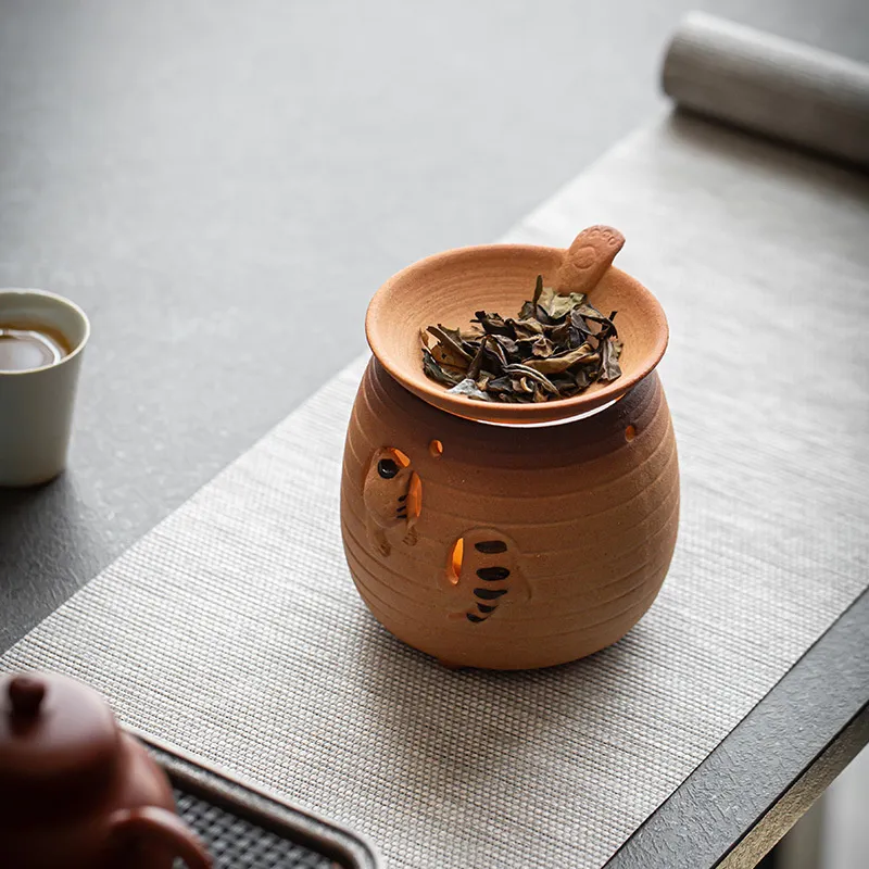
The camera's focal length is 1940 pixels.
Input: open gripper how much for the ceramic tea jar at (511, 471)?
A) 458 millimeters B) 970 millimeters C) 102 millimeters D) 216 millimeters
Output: C) 102 millimeters
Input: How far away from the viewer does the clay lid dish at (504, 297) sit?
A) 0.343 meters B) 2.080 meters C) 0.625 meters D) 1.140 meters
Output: C) 0.625 meters
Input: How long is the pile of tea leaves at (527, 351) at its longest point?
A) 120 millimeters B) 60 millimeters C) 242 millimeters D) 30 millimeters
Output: B) 60 millimeters
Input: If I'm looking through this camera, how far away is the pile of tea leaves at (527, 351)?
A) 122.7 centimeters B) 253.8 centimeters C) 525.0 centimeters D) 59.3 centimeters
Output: D) 59.3 centimeters
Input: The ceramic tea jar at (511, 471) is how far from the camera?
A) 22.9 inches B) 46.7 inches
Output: A) 22.9 inches
